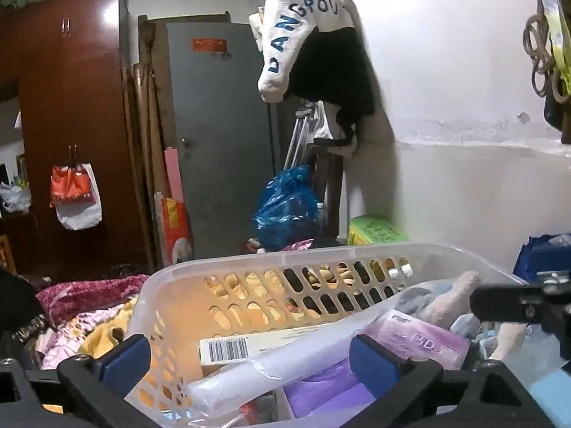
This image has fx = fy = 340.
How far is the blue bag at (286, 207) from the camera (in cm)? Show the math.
Real size ~ 30.3 cm
Opposite edges: (254, 217), (316, 199)
Size in the image = sqrt((316 - 254)**2 + (217 - 199)**2) = 65 px
Depth = focal length * real size / size in the image = 340 * 30.3 / 65 = 158.5 cm
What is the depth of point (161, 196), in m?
2.333
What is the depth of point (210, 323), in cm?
27.6
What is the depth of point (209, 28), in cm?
207.4
